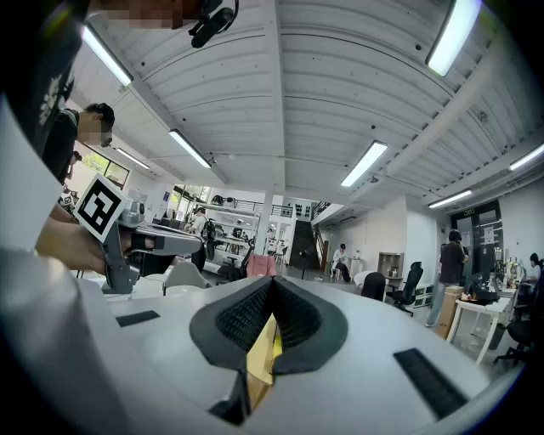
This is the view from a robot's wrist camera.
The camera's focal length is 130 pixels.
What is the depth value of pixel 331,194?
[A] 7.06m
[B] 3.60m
B
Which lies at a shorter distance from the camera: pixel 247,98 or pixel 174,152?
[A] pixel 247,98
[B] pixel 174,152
A
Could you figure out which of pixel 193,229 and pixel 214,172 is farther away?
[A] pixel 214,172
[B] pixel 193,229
A
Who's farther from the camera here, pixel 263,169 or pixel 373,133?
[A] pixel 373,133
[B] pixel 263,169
B
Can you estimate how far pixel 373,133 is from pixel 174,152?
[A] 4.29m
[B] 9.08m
A
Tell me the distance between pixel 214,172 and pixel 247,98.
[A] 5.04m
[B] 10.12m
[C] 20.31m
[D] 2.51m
D
